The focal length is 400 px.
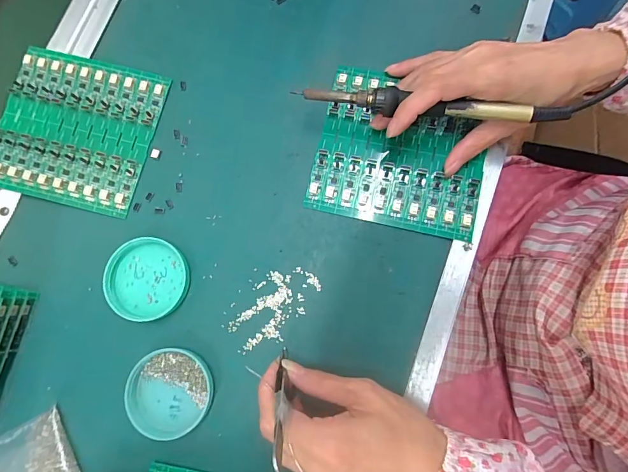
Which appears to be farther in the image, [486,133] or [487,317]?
[487,317]

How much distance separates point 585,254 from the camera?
1.235 ft

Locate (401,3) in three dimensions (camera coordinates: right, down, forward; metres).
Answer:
(0.083, -0.220, 0.374)

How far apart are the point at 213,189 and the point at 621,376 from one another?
326 millimetres

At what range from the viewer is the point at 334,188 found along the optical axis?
335 millimetres

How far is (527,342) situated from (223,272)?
30.1cm

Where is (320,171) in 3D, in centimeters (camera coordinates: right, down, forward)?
(0.6, -5.6, 34.0)

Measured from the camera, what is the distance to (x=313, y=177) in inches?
13.36

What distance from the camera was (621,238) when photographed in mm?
273

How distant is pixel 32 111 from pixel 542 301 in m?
0.50

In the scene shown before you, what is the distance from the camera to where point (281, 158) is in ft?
1.14

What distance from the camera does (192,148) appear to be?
1.156 ft

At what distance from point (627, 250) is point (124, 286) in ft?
1.22

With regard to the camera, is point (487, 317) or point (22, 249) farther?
point (487, 317)

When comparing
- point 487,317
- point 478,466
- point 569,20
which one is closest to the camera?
point 478,466

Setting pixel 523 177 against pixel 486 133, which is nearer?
pixel 486 133

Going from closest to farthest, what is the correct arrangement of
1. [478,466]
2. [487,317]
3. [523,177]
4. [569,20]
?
[478,466] < [487,317] < [523,177] < [569,20]

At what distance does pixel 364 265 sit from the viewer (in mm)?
325

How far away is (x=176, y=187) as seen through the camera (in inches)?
13.56

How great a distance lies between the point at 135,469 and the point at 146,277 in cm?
14.6

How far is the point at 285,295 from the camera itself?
1.055 ft

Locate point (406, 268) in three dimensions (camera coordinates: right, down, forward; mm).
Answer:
(75, 27, 321)

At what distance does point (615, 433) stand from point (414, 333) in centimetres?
16.1
